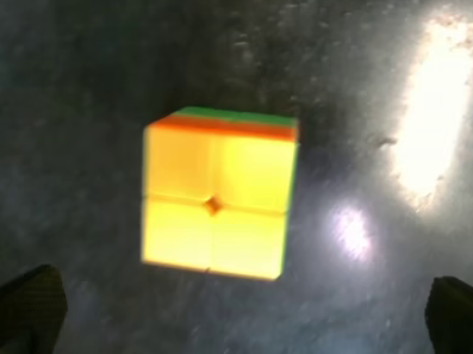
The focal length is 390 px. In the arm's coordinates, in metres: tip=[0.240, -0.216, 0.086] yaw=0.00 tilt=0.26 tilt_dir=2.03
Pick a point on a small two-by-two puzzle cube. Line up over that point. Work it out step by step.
Small two-by-two puzzle cube: pixel (218, 193)
Where the gripper would land: (266, 214)
Error right in the picture ~ -0.017 m
Error up in the picture ~ 0.007 m
Picture right, in the arm's axes = (cos(yaw), sin(yaw)) = (cos(0.00), sin(0.00)) = (1.000, 0.000)
Picture up, in the arm's axes = (-sin(yaw), cos(yaw)) = (0.000, 1.000)
Move = error right * picture right + error up * picture up = -0.017 * (1.000, 0.000) + 0.007 * (0.000, 1.000) = (-0.017, 0.007) m
New position = tip + move = (0.240, -0.216) + (-0.017, 0.007) = (0.223, -0.209) m
Length of the move = sqrt((-0.017)**2 + 0.007**2) = 0.018 m
Already lined up (within 0.02 m)? 0.018 < 0.02, so yes
